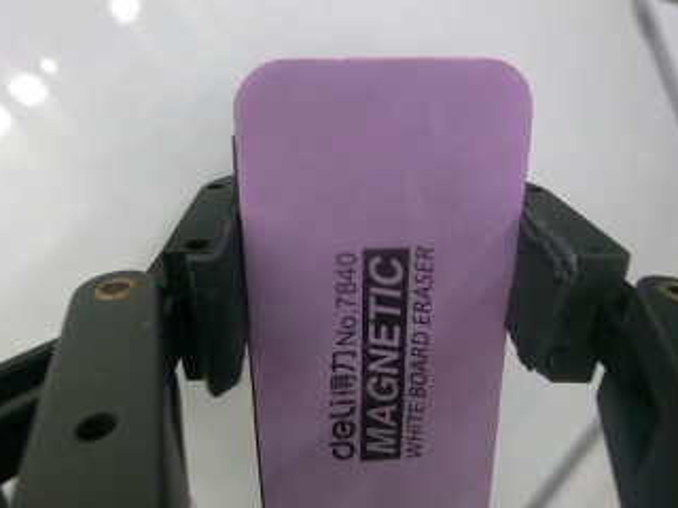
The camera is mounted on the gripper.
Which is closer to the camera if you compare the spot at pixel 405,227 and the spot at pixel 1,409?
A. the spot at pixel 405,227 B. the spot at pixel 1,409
B
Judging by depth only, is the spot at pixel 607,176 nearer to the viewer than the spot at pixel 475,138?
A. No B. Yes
A
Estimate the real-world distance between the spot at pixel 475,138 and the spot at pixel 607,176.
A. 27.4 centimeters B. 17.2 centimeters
A
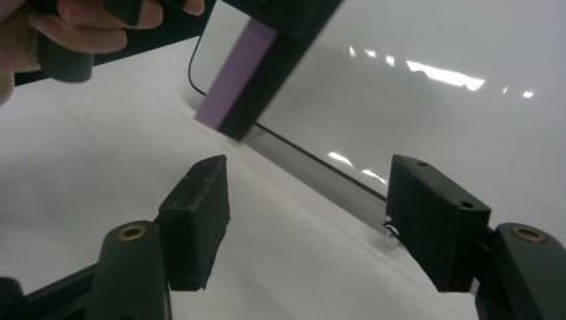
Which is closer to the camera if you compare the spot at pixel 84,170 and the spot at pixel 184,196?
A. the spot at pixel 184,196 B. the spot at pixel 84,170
A
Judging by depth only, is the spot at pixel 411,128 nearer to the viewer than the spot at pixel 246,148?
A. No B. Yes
B
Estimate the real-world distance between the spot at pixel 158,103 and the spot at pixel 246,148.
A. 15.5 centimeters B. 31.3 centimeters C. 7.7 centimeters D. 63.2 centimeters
A
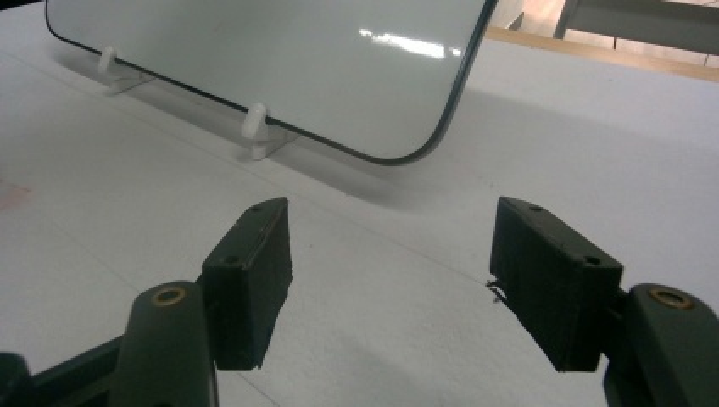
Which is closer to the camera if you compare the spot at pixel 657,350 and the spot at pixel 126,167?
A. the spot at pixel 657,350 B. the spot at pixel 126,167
A
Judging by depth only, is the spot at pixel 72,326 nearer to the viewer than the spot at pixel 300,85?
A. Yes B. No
A
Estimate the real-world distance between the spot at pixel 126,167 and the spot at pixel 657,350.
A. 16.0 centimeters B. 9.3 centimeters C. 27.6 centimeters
C
